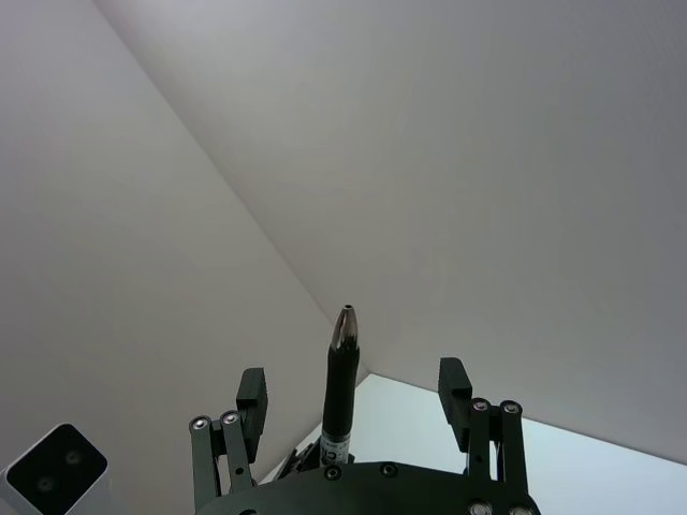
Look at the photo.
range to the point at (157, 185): 774 millimetres
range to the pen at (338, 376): 148 millimetres
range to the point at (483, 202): 365 millimetres
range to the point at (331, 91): 430 millimetres
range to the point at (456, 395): 155 millimetres
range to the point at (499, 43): 268 millimetres
